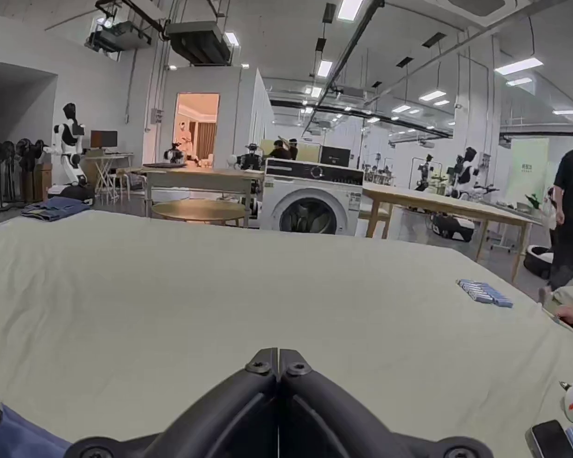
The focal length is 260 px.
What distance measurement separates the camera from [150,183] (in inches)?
64.53

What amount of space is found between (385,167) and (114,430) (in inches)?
323.36

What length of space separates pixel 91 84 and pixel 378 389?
6.36 meters

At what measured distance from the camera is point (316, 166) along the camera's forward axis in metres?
1.47

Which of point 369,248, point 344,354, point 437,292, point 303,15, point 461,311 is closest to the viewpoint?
point 344,354

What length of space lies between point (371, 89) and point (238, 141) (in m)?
5.22

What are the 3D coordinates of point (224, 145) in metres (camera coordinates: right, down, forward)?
(-1.486, -2.039, 6.070)

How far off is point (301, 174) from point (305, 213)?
248mm

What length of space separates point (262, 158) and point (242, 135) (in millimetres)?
3424

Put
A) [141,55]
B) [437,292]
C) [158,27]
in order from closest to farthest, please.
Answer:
[437,292] < [158,27] < [141,55]

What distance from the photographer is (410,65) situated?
742.3cm

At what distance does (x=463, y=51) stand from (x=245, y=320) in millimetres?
7939

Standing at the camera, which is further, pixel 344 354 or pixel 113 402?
pixel 344 354

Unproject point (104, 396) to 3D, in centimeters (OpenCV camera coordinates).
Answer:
(-21.3, 19.7, 21.8)

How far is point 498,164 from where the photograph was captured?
5.04m

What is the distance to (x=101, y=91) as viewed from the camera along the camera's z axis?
424.1 centimetres

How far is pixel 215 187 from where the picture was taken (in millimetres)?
1627

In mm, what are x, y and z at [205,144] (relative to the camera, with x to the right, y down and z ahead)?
(-2081, -2185, 6370)

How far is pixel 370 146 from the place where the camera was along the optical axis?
7522 millimetres

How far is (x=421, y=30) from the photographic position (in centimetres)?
534.7

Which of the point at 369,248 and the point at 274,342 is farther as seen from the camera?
the point at 369,248

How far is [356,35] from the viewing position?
4.32m

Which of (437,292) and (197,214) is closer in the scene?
(437,292)
